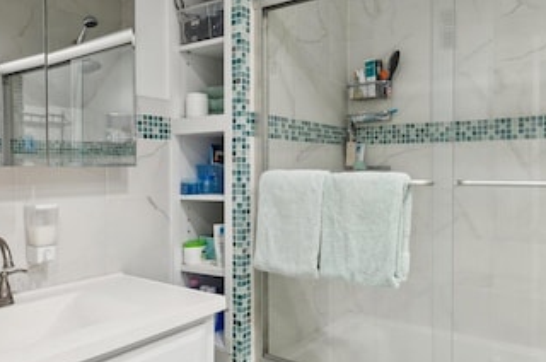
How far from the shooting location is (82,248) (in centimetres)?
159

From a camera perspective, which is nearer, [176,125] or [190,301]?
[190,301]

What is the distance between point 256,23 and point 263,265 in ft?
2.94

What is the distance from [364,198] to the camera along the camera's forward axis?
1.41m

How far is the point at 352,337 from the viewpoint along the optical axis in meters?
1.69

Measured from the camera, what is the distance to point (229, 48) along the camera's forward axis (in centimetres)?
164

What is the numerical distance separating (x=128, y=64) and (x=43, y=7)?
0.29 meters

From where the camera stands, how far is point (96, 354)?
1.06 meters

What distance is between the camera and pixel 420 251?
5.03 ft

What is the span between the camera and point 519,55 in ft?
4.75

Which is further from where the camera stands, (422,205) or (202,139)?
(202,139)

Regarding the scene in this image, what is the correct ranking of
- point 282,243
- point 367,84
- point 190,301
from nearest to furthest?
point 190,301 → point 282,243 → point 367,84

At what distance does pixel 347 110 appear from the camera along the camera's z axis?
188 cm

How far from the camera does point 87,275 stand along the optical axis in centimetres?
161

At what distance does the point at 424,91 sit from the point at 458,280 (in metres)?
0.69

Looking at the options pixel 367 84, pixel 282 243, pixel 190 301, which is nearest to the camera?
pixel 190 301

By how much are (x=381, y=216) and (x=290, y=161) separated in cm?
49

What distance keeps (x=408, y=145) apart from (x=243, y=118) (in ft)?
2.04

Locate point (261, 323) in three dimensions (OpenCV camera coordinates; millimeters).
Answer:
(-29, 539, 1731)

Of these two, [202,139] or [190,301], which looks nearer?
[190,301]

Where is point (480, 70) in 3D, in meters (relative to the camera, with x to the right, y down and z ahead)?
(0.71, -0.37, 1.44)

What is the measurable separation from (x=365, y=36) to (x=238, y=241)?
930 mm

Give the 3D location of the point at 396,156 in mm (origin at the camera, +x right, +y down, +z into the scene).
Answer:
(488, -97, 1688)
